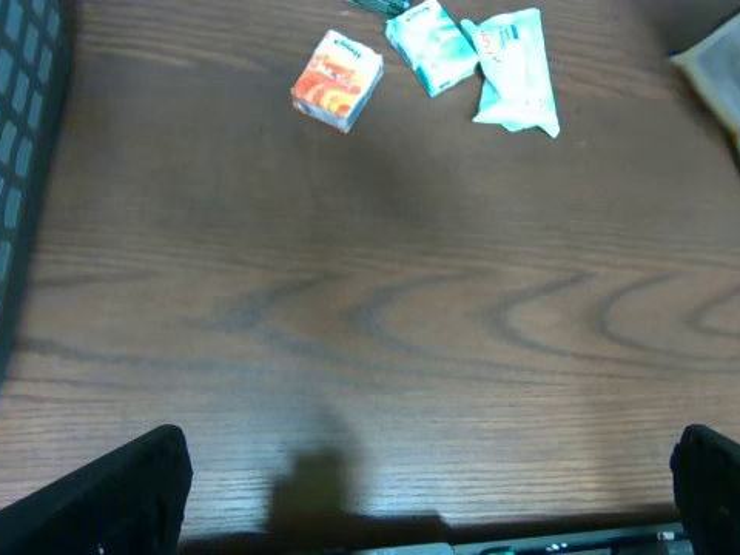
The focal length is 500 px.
> how far away is the orange box from the camera in this shot
Answer in centimetres. Tell me briefly.
Around 42.1 cm.
> would the orange box be more than 3 cm across
(yes/no)
yes
